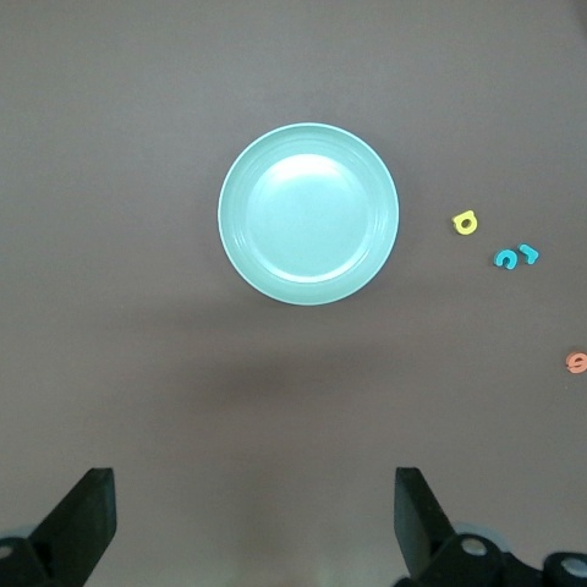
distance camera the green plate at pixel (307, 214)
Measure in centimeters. The green plate at pixel (307, 214) appears at a camera distance of 53.7 cm.
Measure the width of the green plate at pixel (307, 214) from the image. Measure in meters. In reality, the green plate at pixel (307, 214) is 0.199 m wide.
